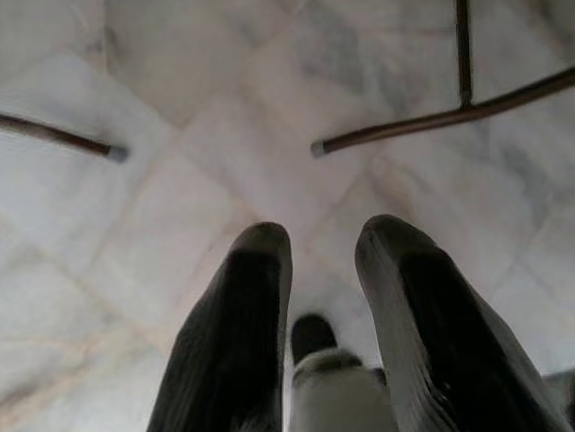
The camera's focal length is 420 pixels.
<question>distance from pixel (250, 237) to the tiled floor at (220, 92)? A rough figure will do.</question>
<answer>27 in</answer>
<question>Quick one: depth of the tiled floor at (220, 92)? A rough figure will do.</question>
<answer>29 in</answer>
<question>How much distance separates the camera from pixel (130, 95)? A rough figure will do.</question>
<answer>28 in</answer>
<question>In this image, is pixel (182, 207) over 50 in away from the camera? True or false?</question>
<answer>false</answer>
